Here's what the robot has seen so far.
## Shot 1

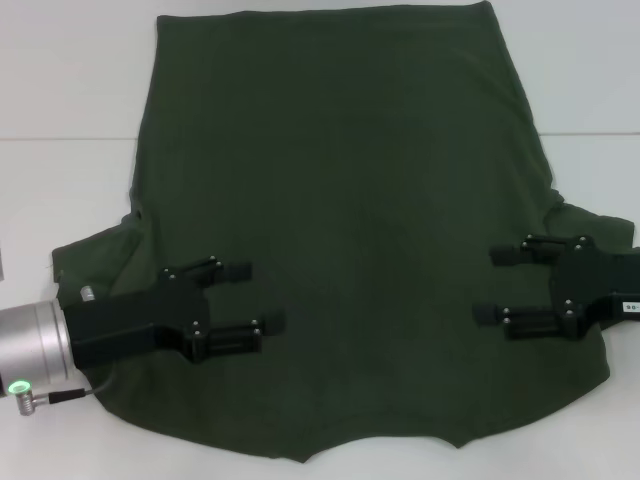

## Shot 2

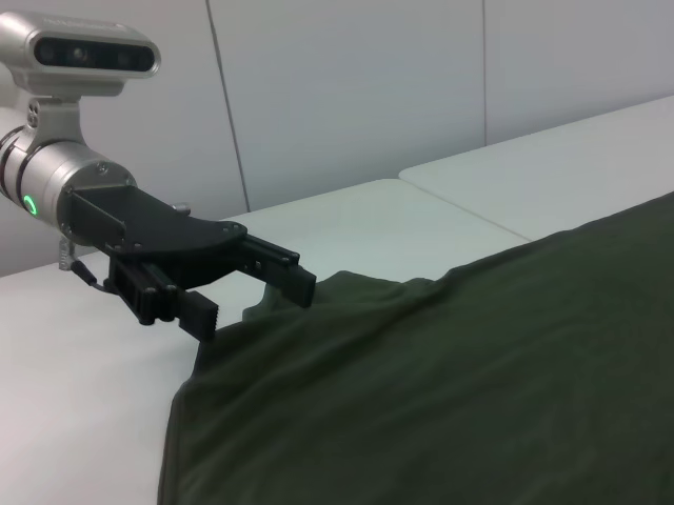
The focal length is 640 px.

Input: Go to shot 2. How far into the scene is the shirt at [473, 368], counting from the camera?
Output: 46.6cm
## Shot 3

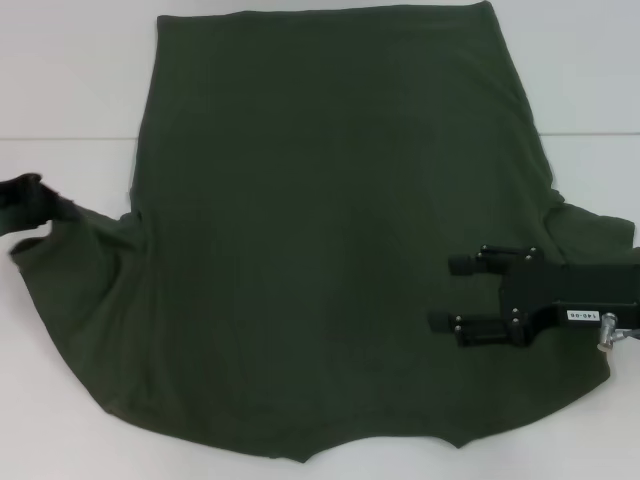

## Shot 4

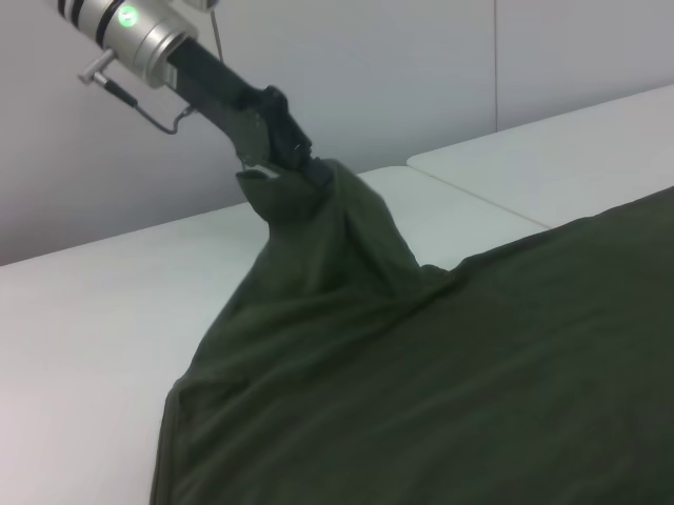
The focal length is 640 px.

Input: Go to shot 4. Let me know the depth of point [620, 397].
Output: 38.6cm
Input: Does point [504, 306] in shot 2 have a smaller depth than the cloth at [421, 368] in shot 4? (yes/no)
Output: No
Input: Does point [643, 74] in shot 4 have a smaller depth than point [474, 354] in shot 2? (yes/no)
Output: No
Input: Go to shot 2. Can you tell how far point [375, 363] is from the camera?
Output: 48.5cm
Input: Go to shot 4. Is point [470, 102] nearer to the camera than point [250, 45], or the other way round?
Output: Point [250, 45]
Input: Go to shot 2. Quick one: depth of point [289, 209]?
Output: 84.2cm
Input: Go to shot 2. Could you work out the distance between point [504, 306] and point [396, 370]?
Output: 12.5cm
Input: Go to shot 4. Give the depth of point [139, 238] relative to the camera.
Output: 74.7cm
